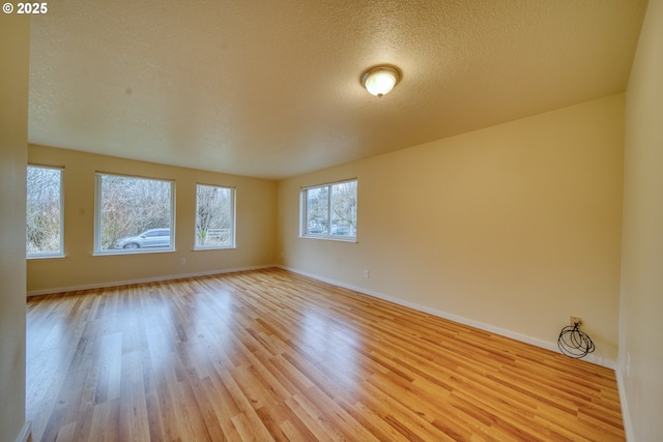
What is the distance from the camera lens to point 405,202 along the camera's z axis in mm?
3619

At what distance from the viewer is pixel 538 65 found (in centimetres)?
172

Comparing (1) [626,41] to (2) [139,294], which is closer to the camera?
(1) [626,41]

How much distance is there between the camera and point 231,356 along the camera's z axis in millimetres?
2180

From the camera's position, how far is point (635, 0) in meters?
1.22

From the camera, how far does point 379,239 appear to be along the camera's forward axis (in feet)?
13.0

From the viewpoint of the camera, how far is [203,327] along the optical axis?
275cm

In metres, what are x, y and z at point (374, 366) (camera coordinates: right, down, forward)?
(0.37, 1.24, 2.05)

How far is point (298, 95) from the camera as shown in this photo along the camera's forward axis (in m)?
2.18

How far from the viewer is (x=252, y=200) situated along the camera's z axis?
19.9ft

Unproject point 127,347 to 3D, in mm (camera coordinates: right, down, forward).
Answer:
(-1944, 1207, 2307)

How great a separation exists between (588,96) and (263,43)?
9.05ft

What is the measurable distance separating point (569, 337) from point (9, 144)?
13.8ft

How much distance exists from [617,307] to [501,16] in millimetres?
2526

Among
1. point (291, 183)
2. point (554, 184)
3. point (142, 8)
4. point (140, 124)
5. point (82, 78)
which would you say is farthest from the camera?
point (291, 183)

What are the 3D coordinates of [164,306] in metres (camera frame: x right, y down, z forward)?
(-2.34, 1.20, 3.38)

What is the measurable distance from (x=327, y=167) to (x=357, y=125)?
83.2 inches

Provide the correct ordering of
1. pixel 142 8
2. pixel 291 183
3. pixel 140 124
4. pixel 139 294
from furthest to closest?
pixel 291 183, pixel 139 294, pixel 140 124, pixel 142 8

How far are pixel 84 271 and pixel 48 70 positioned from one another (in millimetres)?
3668

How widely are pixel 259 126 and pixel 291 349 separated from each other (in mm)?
2471

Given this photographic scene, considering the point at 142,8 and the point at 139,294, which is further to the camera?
the point at 139,294

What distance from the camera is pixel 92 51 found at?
163 cm
